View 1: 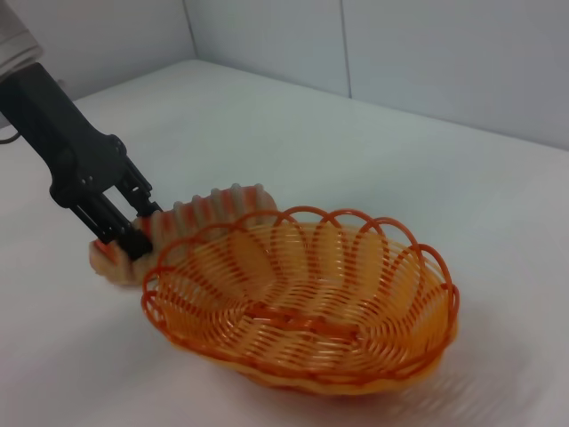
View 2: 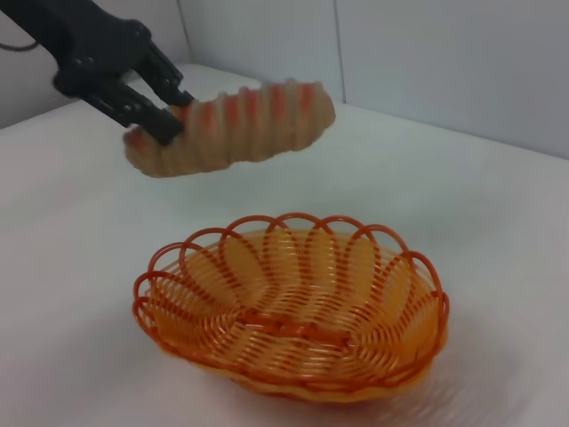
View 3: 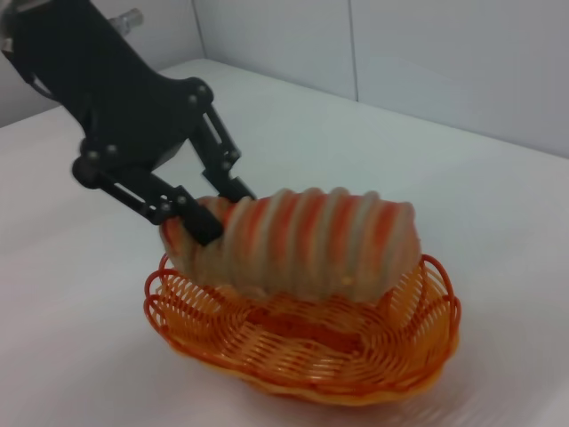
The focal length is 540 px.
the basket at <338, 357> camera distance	13 in
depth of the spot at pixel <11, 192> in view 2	24 in
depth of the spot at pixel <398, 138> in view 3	22 in
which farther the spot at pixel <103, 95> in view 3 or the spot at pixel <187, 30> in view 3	the spot at pixel <187, 30> in view 3
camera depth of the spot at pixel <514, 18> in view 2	18 in
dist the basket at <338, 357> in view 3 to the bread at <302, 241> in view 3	3 in
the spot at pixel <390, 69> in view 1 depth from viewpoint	23 in
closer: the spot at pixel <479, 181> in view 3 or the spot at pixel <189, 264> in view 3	the spot at pixel <189, 264> in view 3
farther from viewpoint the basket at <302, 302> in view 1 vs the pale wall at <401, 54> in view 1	the pale wall
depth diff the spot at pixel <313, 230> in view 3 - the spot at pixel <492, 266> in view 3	-4 in
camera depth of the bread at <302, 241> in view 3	11 in
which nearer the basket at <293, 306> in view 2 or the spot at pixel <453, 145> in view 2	the basket at <293, 306> in view 2
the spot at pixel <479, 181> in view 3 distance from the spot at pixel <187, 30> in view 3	26 in
